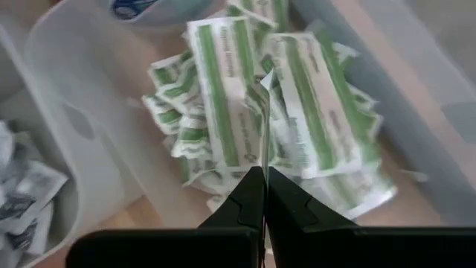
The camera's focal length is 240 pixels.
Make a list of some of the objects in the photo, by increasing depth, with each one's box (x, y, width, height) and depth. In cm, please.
1. green and white packet: [266, 33, 104, 146], 12.0 cm
2. green and white packet: [261, 69, 39, 106], 12.3 cm
3. green and white packet: [300, 169, 97, 50], 12.4 cm
4. green and white packet: [347, 83, 31, 28], 13.3 cm
5. green and white packet: [171, 106, 41, 53], 13.7 cm
6. green and white packet: [188, 17, 74, 155], 13.7 cm
7. green and white packet: [142, 95, 40, 40], 14.0 cm
8. green and white packet: [156, 58, 46, 57], 14.3 cm
9. green and white packet: [226, 0, 63, 54], 14.5 cm
10. green and white packet: [192, 172, 48, 25], 15.1 cm
11. green and white packet: [148, 51, 45, 39], 15.7 cm

